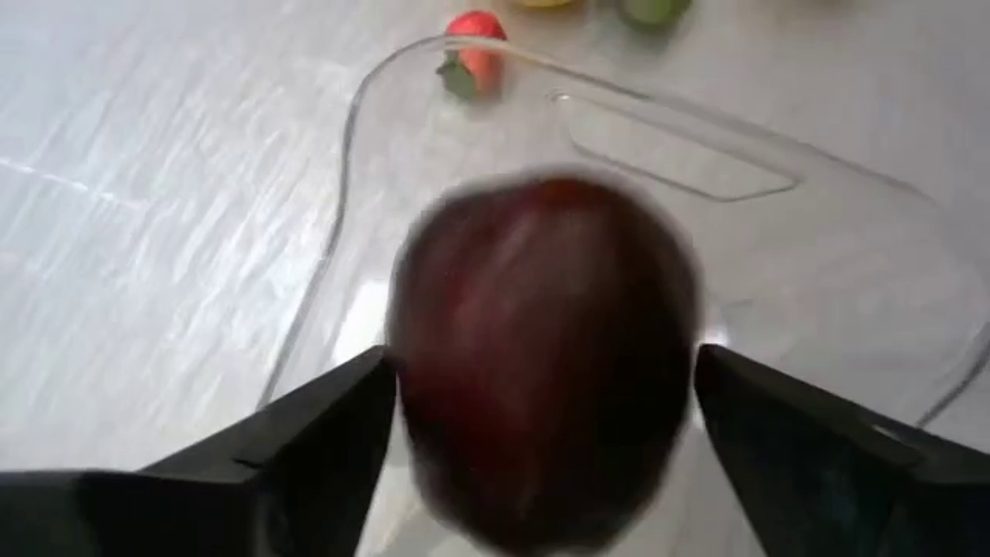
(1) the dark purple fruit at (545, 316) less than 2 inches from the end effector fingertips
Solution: yep
